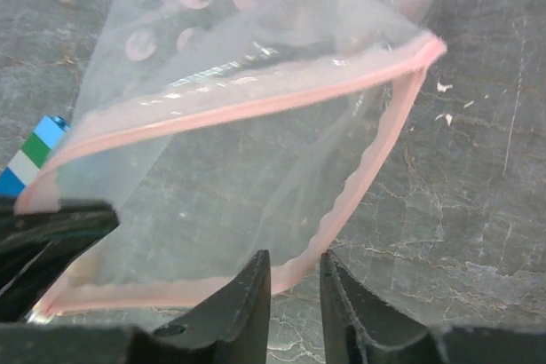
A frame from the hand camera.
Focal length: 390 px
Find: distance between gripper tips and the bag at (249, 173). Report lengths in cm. 17 cm
